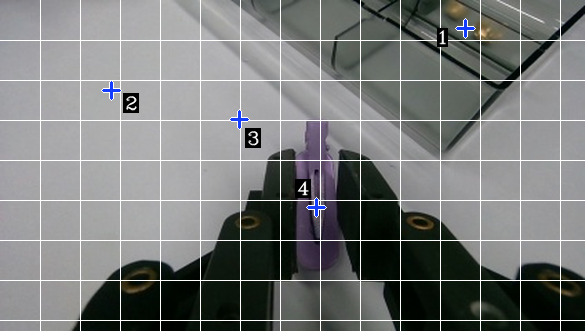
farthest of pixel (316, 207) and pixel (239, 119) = pixel (239, 119)
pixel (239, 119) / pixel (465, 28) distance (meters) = 0.131
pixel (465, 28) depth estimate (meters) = 0.160
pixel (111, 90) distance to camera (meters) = 0.142
